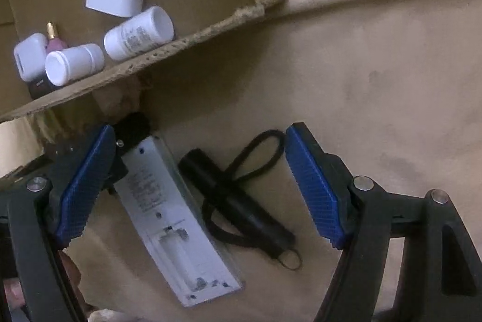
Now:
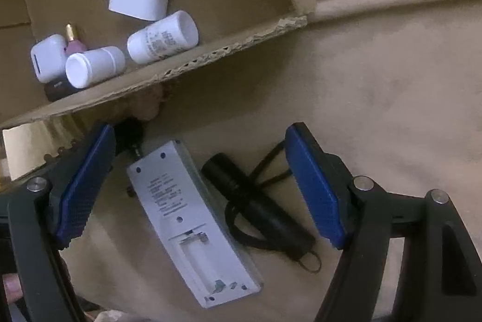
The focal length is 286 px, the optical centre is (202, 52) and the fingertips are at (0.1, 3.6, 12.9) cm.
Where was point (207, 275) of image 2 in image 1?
[188, 273]
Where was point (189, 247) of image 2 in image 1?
[169, 244]
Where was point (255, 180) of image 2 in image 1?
[232, 176]
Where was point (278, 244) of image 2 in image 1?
[257, 241]
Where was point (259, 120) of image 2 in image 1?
[235, 116]
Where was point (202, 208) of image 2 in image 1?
[180, 204]
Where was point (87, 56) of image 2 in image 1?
[66, 53]
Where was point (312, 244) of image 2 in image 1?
[292, 242]
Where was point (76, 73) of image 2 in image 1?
[54, 70]
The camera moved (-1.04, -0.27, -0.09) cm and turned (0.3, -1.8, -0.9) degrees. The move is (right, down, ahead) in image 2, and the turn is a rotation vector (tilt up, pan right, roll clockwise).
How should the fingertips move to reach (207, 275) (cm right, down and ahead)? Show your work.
Same point in image 1: (188, 273)
Lens distortion: too large to triangulate
Depth ≈ 14.8 cm
Right of the camera ≈ 0.4 cm
Down from the camera ≈ 14.9 cm
From the fingertips = (right, down, depth) - fingertips = (0.4, 14.9, 14.8) - (0.1, 3.6, 12.9) = (0.3, 11.3, 1.9) cm
Would closing now pinch that exact spot? no
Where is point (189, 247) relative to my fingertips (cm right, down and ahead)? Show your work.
Same point in image 1: (169, 244)
Lens distortion: too large to triangulate
Depth ≈ 15.9 cm
Right of the camera ≈ -0.8 cm
Down from the camera ≈ 13.0 cm
From the fingertips = (right, down, depth) - fingertips = (-0.8, 13.0, 15.9) - (0.1, 3.6, 12.9) = (-0.9, 9.4, 3.0) cm
Would closing now pinch that exact spot? no
